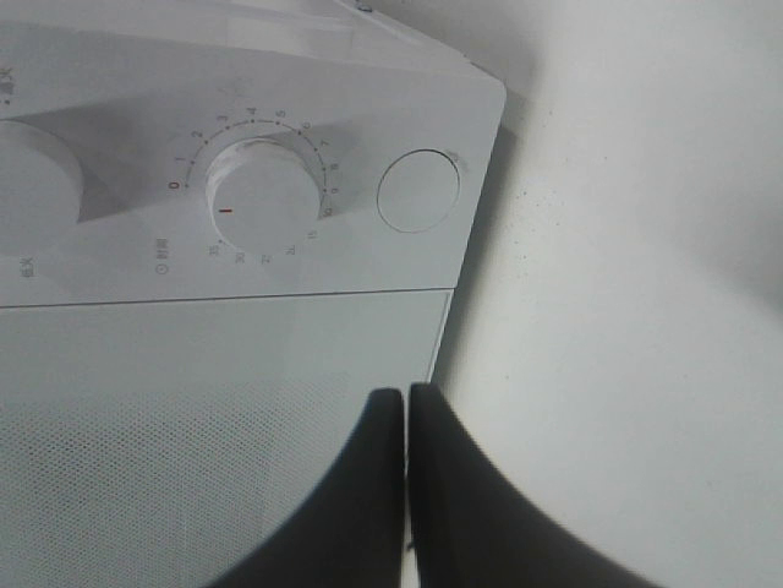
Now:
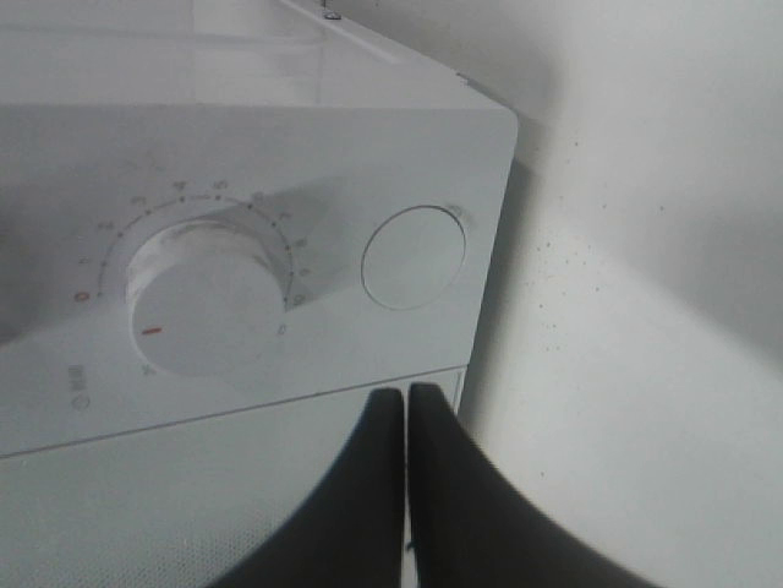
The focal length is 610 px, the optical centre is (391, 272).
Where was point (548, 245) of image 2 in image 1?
[524, 193]
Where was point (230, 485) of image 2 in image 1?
[261, 359]
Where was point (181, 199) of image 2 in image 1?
[252, 120]
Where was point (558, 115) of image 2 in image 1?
[539, 91]
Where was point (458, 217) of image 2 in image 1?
[454, 162]
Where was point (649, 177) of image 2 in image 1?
[596, 133]
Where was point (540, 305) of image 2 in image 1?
[514, 240]
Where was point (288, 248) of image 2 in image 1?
[324, 169]
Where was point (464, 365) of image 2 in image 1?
[452, 288]
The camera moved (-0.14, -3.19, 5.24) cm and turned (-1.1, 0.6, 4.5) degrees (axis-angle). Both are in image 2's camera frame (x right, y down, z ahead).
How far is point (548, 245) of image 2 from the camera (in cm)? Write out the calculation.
Match in image 1: (524, 193)
Lens distortion: small
Without the rotation = (524, 193) rotated by (1.1, -0.6, -4.5) degrees = (511, 171)
Disparity in y = 171 − 245 = -74 px
Pixels from centre = 171 − 272 = -101 px
Depth = (focal length × move down − pixels from centre × move ahead) / disparity = (610 × (-3.19) − (-101) × 5.24) / (-74) = (-1945.9 − (-529.24)) / (-74) = -1416.66 / (-74) = 19.1 cm
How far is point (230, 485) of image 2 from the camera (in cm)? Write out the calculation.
Match in image 1: (261, 359)
Lens distortion: small
Without the rotation = (261, 359) rotated by (1.1, -0.6, -4.5) degrees = (261, 357)
Disparity in y = 357 − 485 = -128 px
Pixels from centre = 357 − 272 = 85 px
Depth = (focal length × move down − pixels from centre × move ahead) / disparity = (610 × (-3.19) − 85 × 5.24) / (-128) = (-1945.9 − 445.4) / (-128) = -2391.3 / (-128) = 18.7 cm
